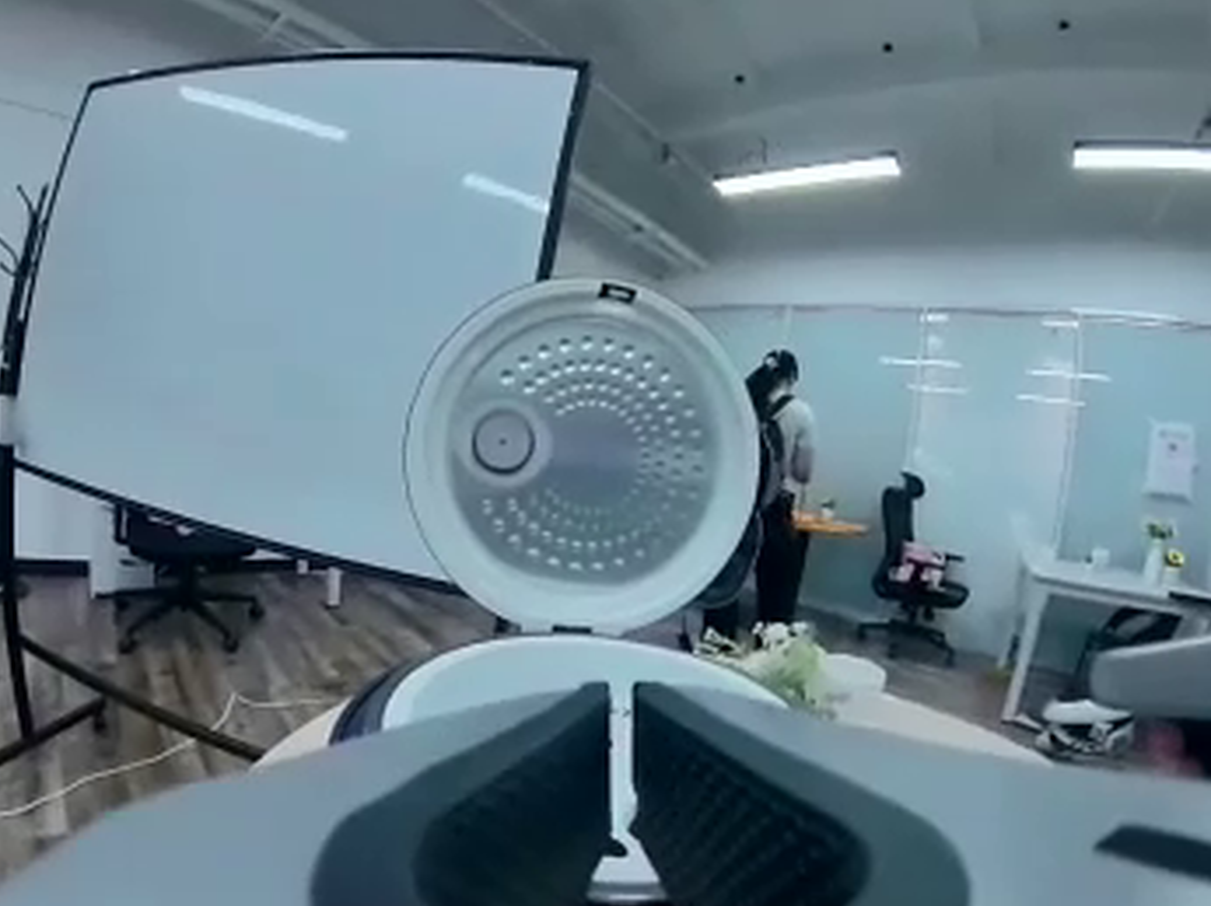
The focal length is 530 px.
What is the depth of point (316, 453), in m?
0.789
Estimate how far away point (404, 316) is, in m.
0.785
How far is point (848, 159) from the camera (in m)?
2.714
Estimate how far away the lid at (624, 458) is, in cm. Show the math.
True span ≈ 26.6 cm
Edge pixels: (404, 458), (754, 458)
Span in pixels = 754 - 404 = 350 px
Distance from the camera = focal length · true span / span in pixels = 530 · 26.6 / 350 = 40.3 cm
